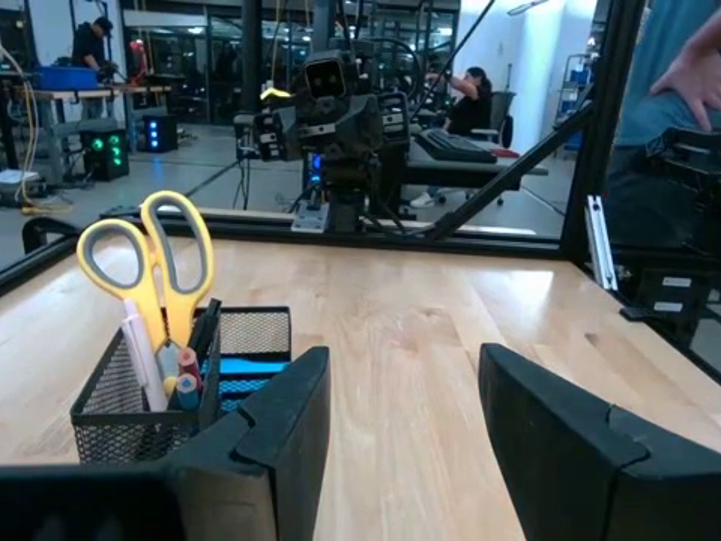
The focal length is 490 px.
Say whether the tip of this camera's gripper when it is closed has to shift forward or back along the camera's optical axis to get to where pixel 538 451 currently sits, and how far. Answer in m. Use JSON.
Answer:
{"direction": "back", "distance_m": 0.032}

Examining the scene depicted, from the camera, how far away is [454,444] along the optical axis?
348mm

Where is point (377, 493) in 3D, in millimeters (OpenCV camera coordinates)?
(11, 139, 300)

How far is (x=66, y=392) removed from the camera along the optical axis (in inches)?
14.65

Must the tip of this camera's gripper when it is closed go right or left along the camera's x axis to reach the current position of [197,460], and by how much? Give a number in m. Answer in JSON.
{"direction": "left", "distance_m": 0.029}

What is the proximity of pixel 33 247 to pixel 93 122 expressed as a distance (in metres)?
4.63

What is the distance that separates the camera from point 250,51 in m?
1.20

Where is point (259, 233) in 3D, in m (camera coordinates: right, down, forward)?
(-0.156, -0.056, 0.747)

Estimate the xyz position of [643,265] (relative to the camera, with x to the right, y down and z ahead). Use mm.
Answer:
(446, -8, 763)

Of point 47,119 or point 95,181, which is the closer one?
point 47,119

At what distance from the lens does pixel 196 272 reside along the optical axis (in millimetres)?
614

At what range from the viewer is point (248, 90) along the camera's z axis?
122.9 centimetres

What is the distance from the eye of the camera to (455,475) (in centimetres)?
31.8

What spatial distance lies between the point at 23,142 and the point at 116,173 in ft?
2.64

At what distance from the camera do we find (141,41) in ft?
15.85

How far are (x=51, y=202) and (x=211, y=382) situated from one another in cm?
437.6

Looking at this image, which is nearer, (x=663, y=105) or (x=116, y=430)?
(x=116, y=430)

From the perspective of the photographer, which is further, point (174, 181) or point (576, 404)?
point (174, 181)

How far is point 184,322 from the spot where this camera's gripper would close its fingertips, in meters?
0.20

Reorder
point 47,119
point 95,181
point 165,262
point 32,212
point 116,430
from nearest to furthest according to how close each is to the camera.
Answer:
point 116,430 < point 165,262 < point 32,212 < point 47,119 < point 95,181

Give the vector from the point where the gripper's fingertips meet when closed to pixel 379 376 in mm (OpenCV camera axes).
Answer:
(6, 72, 315)

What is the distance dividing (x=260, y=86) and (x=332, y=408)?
104.9 cm

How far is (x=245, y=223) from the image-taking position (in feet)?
2.59

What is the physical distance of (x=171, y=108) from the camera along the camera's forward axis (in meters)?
5.12

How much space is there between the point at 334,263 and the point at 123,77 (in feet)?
16.34

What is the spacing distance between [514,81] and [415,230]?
4.80 metres

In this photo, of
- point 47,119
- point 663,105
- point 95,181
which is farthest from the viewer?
point 95,181
